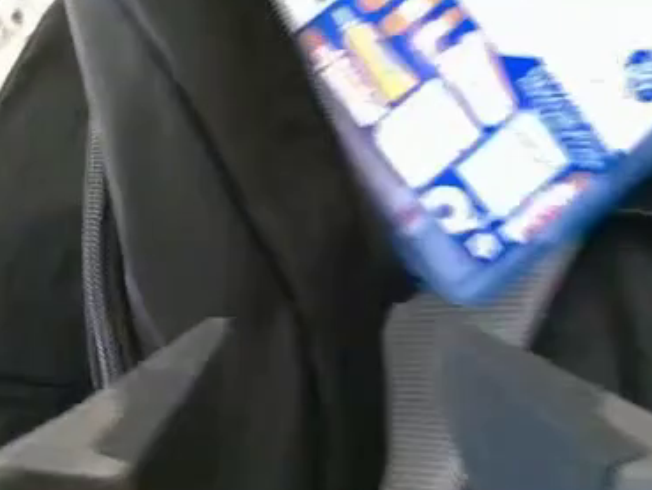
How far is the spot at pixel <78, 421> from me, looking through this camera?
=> Depth: 6.3 cm.
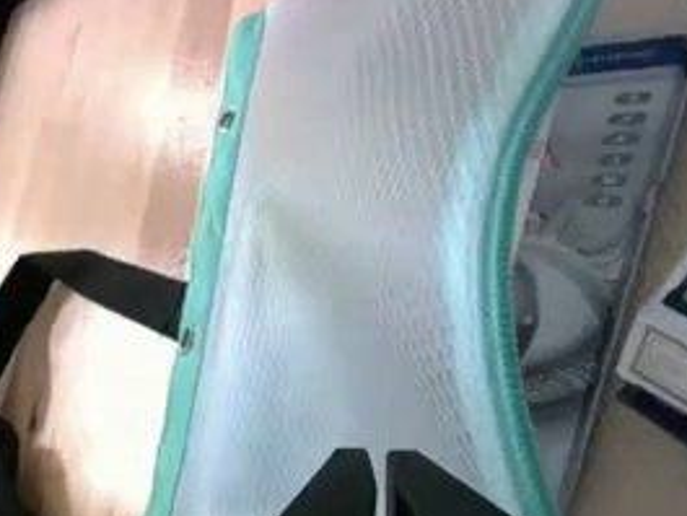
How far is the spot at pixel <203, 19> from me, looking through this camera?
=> Depth: 46.0 cm.
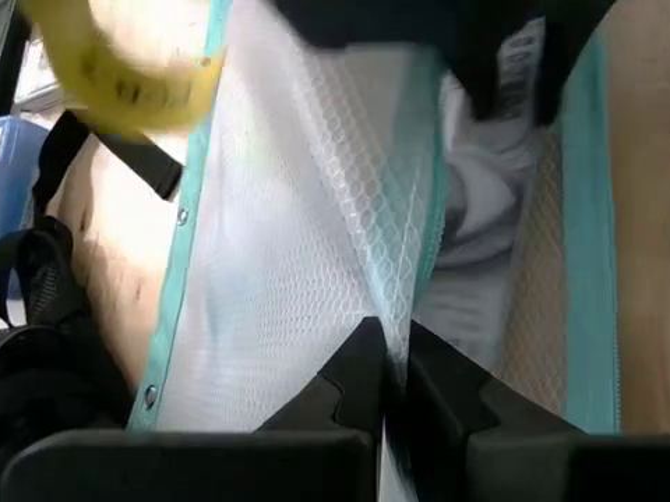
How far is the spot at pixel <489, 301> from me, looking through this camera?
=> Depth: 16.8 cm.
